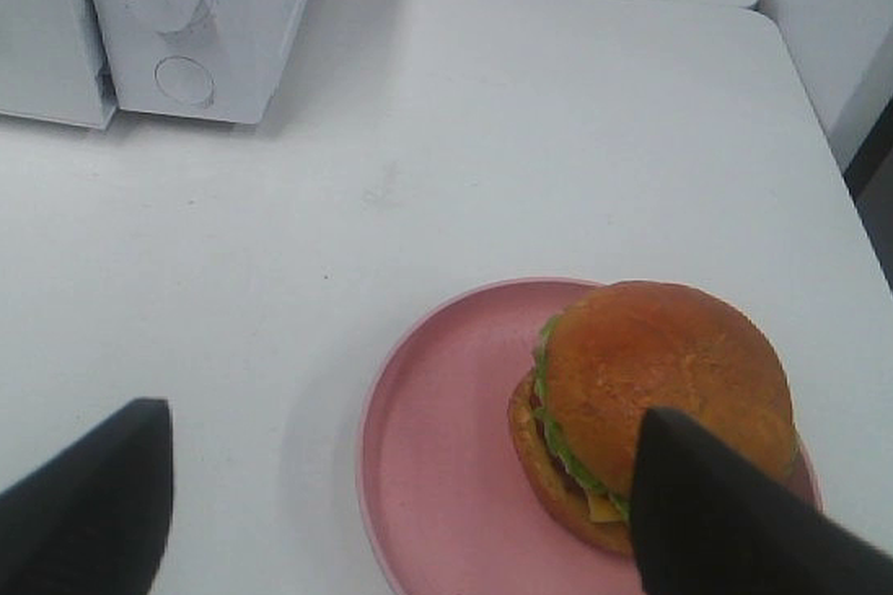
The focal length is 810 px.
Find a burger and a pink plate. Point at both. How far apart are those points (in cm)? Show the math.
Burger: pixel (649, 379), depth ≈ 31.3 cm
Pink plate: pixel (437, 514), depth ≈ 36.4 cm
Offset across the image ≈ 10.5 cm
Depth offset = 36.4 - 31.3 = 5.1 cm
Straight-line distance = sqrt(offset across the image^2 + depth offset^2) = sqrt(10.5^2 + 5.1^2) = 11.7 cm
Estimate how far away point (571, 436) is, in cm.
32.5
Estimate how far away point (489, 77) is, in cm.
60.2
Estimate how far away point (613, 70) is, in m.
0.616
